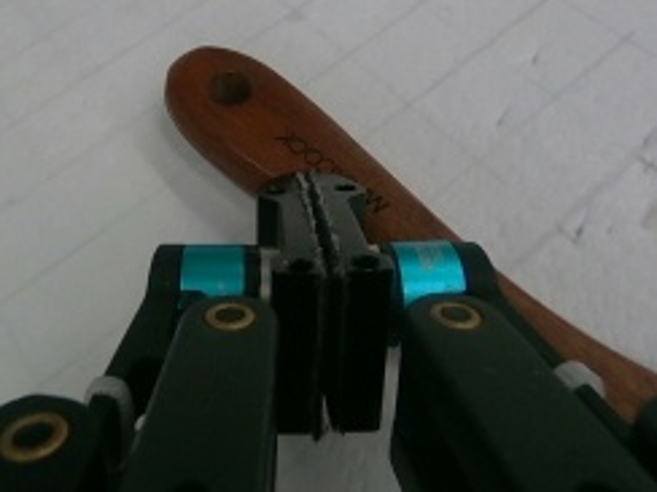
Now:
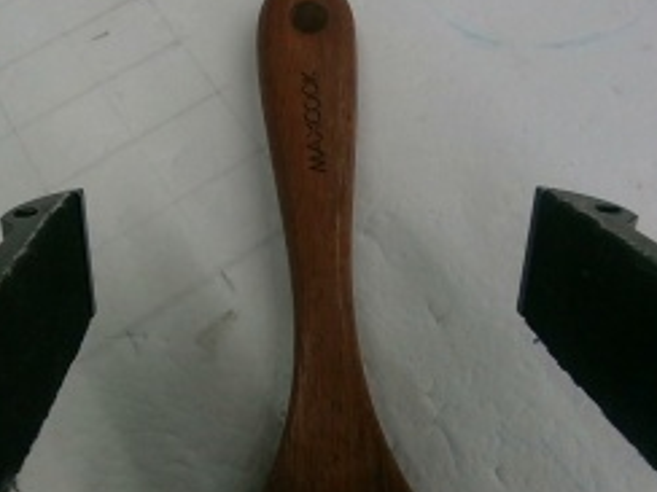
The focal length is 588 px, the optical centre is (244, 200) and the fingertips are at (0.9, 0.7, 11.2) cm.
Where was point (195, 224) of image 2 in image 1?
[586, 115]
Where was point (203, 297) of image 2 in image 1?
[628, 183]
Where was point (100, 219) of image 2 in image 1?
[479, 123]
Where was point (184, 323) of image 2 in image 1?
[619, 211]
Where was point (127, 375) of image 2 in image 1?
[577, 268]
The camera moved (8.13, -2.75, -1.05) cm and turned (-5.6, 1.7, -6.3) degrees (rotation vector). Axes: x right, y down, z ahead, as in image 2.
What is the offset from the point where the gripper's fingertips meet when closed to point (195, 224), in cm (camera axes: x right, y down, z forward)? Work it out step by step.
Same point in image 1: (586, 115)
Lens distortion: small
Without the rotation = (586, 115) rotated by (5.6, -1.7, 6.3) degrees = (579, 95)
Parallax in x = 579 - 195 = 384 px
Pixels from centre = 579 - 244 = 335 px
Depth = (focal length · move right - pixels from centre · move ahead) / parallax = (588 · 8.13 - 335 · (-1.05)) / 384 = (4780.44 - (-351.75)) / 384 = 5132.19 / 384 = 13.4 cm
Right of the camera = (x - centre x) · depth / focal length = (195 - 244) · 13.4 / 588 = -1.1 cm
Down from the camera = (y - centre y) · depth / focal length = (224 - 200) · 13.4 / 588 = 0.5 cm
Offset = (right, down, depth) - fingertips = (-1.1, 0.5, 13.4) - (0.9, 0.7, 11.2) = (-2.0, -0.2, 2.2) cm
If I closed now, would that point be between the fingertips? no
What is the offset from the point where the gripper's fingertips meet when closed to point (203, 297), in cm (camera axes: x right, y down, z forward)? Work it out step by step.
Same point in image 1: (628, 183)
Lens distortion: small
Without the rotation = (628, 183) rotated by (5.6, -1.7, 6.3) degrees = (608, 167)
Parallax in x = 608 - 203 = 405 px
Pixels from centre = 608 - 244 = 364 px
Depth = (focal length · move right - pixels from centre · move ahead) / parallax = (588 · 8.13 - 364 · (-1.05)) / 405 = (4780.44 - (-382.2)) / 405 = 5162.64 / 405 = 12.7 cm
Right of the camera = (x - centre x) · depth / focal length = (203 - 244) · 12.7 / 588 = -0.9 cm
Down from the camera = (y - centre y) · depth / focal length = (297 - 200) · 12.7 / 588 = 2.1 cm
Offset = (right, down, depth) - fingertips = (-0.9, 2.1, 12.7) - (0.9, 0.7, 11.2) = (-1.8, 1.4, 1.5) cm
If I closed now, would that point be between the fingertips? no
